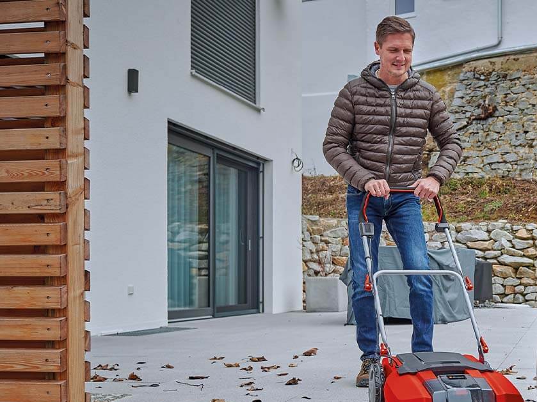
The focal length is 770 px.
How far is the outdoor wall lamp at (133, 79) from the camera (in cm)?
825.8
